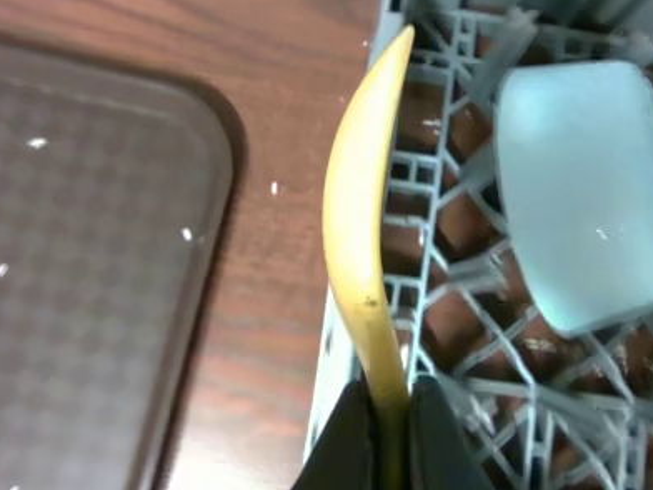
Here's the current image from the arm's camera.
Query: how far away is the point located at x=593, y=195 from the camera in this shot
Use mm. No need to be exact. Number only.
Result: 180
Query: Measure how far the point located at x=360, y=247 and the point located at x=593, y=195 are from each other. Use mm. No need to be exact. Number only.
Result: 129
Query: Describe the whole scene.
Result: A black gripper holds a long, curved yellow object above a brown wood-grain surface. A dark grey tray is on the left, and a pale open lattice rack or basket is on the right. A smooth light blue object is at the rack.
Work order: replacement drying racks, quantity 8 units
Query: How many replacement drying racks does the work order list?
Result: 8 units
Query: Depth difference? point x=9, y=29 vs. point x=378, y=164. Use mm. No need to be exact. Number only.
Result: 231
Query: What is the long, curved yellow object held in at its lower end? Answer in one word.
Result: Gripper
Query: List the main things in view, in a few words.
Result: Grey tray, yellow object, lattice rack, light blue object, gripper
